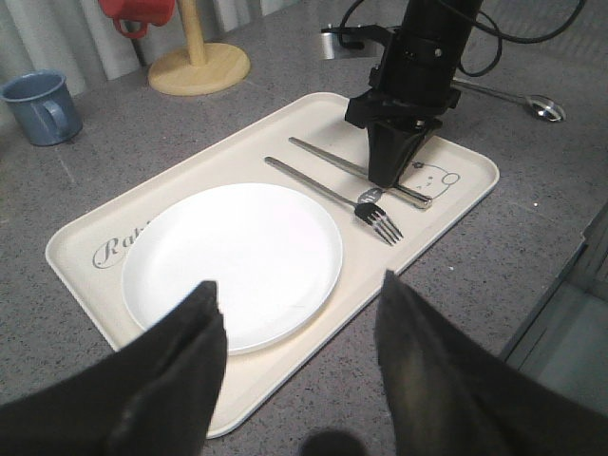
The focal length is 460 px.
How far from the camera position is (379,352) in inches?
4.65

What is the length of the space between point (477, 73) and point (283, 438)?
0.493 metres

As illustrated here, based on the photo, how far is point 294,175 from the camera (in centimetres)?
48.7

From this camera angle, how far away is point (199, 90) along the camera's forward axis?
64.6cm

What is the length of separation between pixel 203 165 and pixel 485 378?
0.469m

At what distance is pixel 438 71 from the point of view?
38.5cm

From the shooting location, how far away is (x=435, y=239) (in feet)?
1.327

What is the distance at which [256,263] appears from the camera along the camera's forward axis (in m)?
0.400

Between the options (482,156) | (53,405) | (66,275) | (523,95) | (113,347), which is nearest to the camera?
(53,405)

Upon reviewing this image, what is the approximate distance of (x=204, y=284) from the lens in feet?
0.368

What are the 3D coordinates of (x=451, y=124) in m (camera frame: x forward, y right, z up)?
(0.537, 0.169, 0.094)

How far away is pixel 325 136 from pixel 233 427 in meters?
0.334

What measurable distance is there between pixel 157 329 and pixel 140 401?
0.023 m

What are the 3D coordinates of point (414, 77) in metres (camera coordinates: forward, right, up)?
(0.389, 0.091, 0.108)

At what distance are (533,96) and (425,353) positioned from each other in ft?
1.810

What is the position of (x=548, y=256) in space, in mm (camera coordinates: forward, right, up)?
(387, 201, -40)

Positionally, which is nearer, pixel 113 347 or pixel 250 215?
pixel 113 347

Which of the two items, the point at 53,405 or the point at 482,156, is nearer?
the point at 53,405

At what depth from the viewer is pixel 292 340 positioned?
1.134 feet

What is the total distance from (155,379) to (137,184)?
0.462 metres

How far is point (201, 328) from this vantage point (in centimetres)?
9.8

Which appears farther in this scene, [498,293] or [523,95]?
[523,95]

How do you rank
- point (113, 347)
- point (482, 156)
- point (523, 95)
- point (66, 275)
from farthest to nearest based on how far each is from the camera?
1. point (523, 95)
2. point (482, 156)
3. point (66, 275)
4. point (113, 347)
